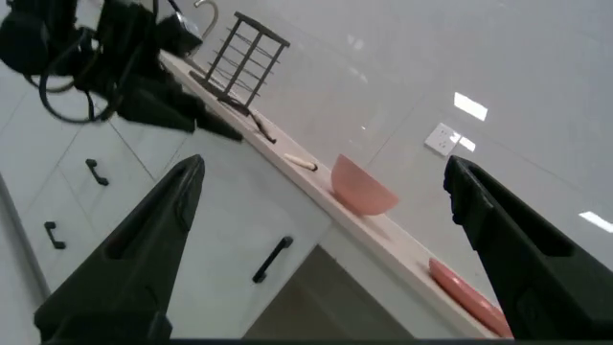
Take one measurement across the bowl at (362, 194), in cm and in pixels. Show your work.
Real size ≈ 12.0 cm
Edges: (332, 170), (384, 212)
Apparent size = √((384 − 332)² + (212 − 170)²) = 67 px
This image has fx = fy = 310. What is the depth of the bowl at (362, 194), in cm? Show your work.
Depth = focal length × real size / apparent size = 310 × 12.0 / 67 = 55.5 cm
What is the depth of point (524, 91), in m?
0.926
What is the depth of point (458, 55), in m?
1.026
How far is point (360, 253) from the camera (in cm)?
48.1
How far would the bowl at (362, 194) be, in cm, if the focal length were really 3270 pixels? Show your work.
Depth = focal length × real size / apparent size = 3270 × 12.0 / 67 = 585.7 cm
